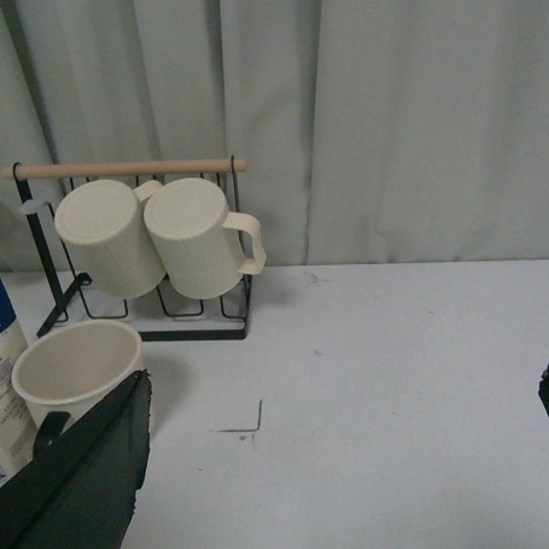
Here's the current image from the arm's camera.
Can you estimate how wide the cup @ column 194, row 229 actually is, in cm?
Approximately 9 cm.

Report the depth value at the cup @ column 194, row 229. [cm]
Approximately 42 cm.

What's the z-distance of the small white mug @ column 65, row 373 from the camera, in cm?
Around 41 cm.

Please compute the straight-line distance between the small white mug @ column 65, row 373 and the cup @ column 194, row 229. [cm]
I'd say 16 cm.

